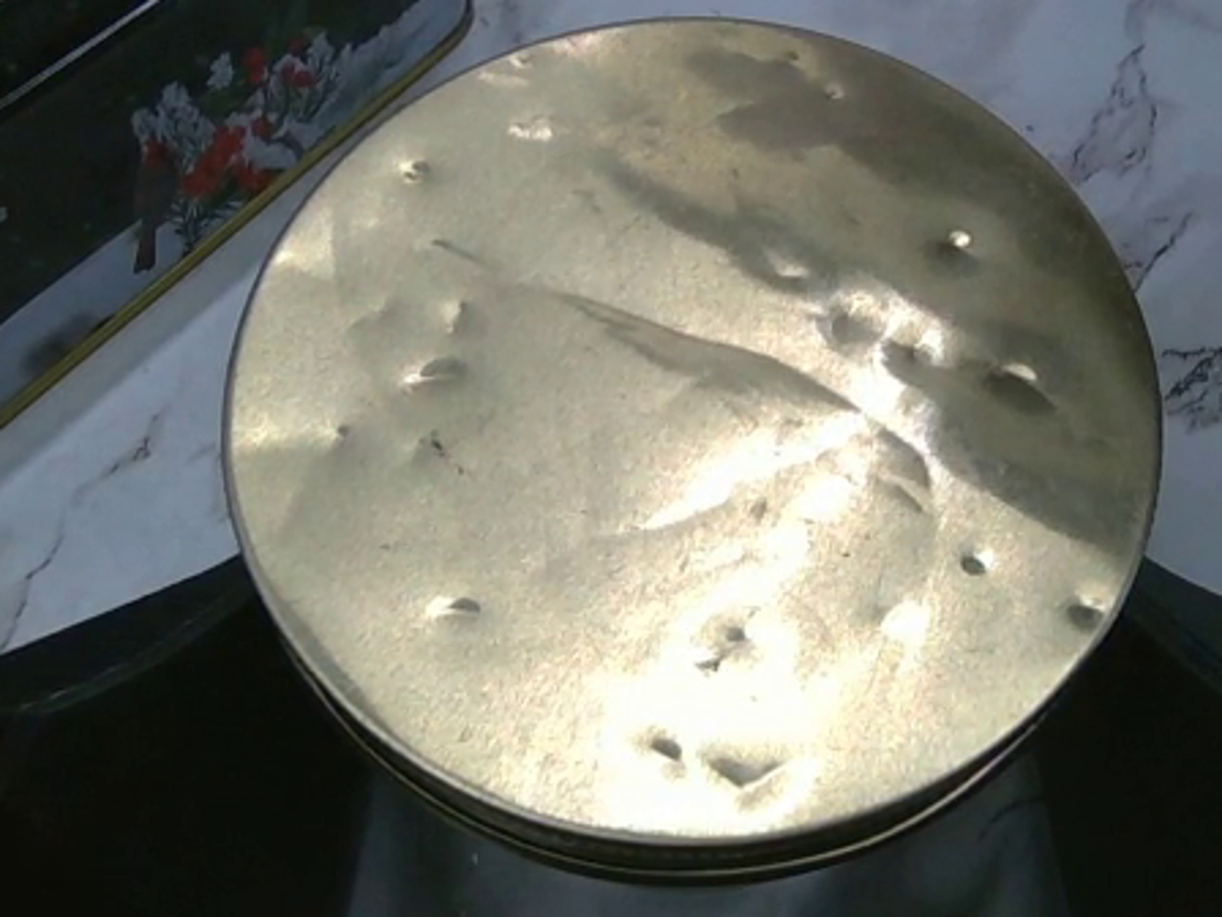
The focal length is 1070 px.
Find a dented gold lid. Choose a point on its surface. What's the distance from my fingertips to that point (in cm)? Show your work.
Where the fingertips would meet: at (699, 515), depth ~ 14.9 cm
Dented gold lid: at (686, 421), depth ~ 8.9 cm
Ahead = object depth - fingertip depth = 8.9 - 14.9 = -6.0 cm
Right of the fingertips ~ 0.2 cm
Down from the fingertips ~ -1.5 cm
Distance = sqrt(ahead**2 + right**2 + down**2) = sqrt((-6.0)**2 + 0.2**2 + (-1.5)**2) = 6.2 cm
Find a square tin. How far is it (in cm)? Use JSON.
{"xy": [167, 121], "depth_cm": 15.5}
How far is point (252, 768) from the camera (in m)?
0.103
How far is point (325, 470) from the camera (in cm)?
8.5
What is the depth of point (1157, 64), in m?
0.206
